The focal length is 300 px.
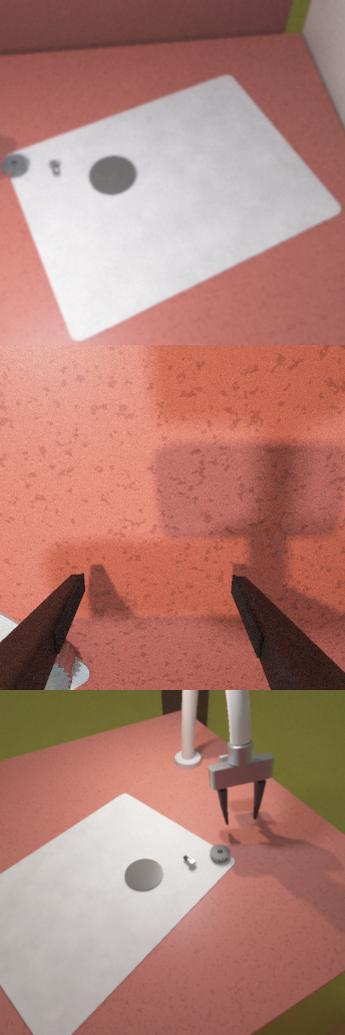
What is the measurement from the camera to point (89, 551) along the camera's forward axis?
16.3cm

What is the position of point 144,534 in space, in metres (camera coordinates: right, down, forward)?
(-0.015, 0.009, 0.163)

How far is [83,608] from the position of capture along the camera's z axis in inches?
7.23

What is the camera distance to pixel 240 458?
0.488ft

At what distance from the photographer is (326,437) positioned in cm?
15.0

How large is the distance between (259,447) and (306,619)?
135 millimetres

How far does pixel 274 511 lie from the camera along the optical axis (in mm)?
167

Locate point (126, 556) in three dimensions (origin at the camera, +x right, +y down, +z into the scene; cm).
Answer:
(-2.6, 2.2, 16.8)

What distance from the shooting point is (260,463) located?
152 millimetres

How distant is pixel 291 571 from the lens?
0.192 meters

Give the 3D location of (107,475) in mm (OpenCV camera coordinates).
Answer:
(-31, -20, 143)

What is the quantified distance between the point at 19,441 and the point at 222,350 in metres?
0.094

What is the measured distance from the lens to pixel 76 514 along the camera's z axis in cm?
15.0

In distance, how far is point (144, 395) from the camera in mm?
127
